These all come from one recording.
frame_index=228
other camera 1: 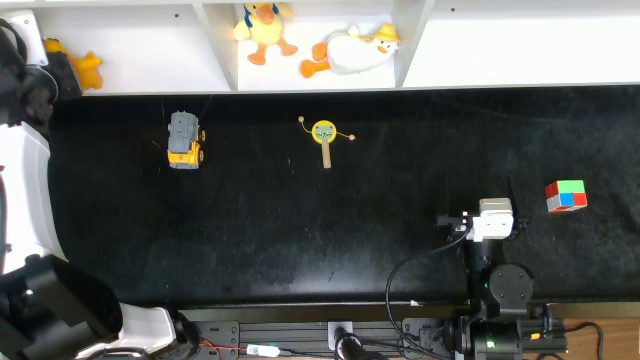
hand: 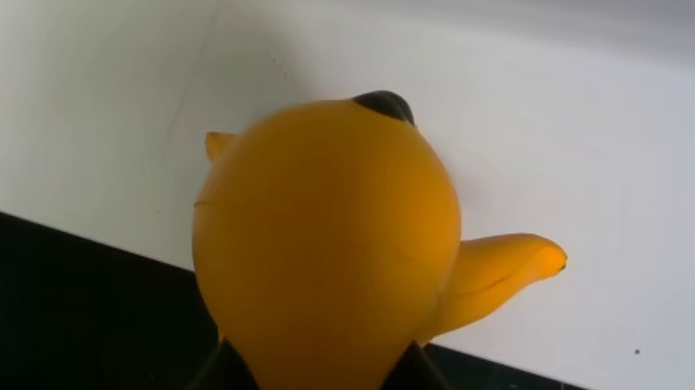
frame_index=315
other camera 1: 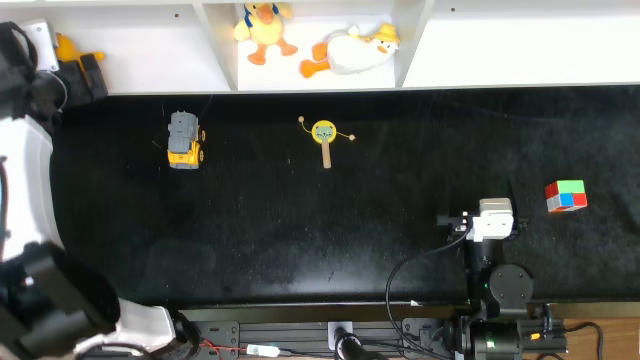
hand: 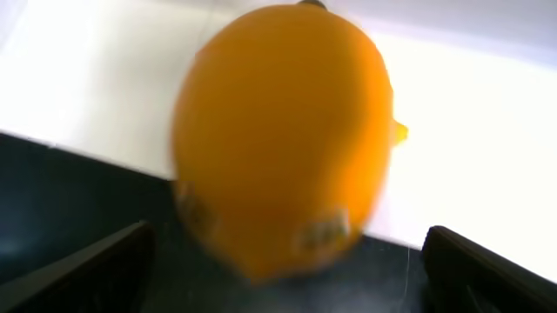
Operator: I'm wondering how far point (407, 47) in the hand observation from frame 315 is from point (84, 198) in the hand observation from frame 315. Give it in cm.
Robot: 32.9
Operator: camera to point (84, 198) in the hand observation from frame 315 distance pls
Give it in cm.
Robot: 29.2
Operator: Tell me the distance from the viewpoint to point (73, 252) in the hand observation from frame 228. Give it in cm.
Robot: 27.2
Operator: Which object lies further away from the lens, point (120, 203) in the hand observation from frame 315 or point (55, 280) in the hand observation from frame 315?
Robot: point (120, 203) in the hand observation from frame 315
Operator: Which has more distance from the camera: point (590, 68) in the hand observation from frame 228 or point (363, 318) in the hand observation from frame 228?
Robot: point (590, 68) in the hand observation from frame 228
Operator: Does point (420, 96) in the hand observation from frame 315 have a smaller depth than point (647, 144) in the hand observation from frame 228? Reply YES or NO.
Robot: YES
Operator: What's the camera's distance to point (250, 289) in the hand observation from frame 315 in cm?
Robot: 25.8
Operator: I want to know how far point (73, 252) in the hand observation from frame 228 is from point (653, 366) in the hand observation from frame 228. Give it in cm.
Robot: 26.8
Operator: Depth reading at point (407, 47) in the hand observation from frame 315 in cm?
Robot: 20.0
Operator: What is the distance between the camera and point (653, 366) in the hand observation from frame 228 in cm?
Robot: 20.0
